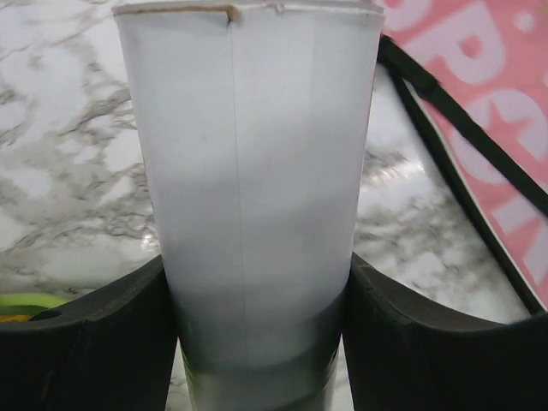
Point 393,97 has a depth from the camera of 0.36 m.
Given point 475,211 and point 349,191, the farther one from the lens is point 475,211.
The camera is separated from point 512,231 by 0.33 m.
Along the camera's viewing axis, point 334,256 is 0.10 m out.
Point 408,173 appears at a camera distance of 0.36 m.
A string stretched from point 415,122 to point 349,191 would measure 0.31 m.
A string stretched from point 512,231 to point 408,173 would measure 0.12 m.
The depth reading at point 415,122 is 0.36 m.
